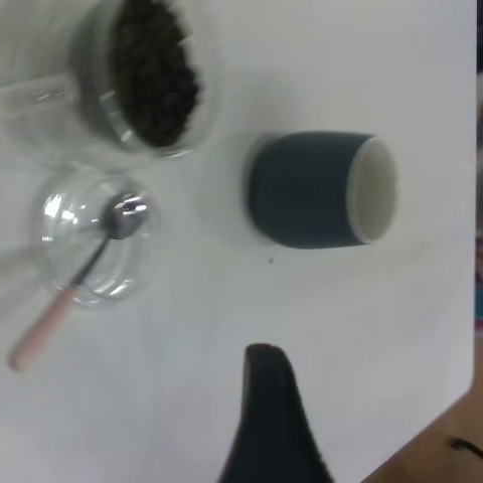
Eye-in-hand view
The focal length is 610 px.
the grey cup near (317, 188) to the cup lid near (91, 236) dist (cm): 16.6
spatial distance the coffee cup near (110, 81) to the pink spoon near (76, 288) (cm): 14.1
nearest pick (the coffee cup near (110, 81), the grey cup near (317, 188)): coffee cup
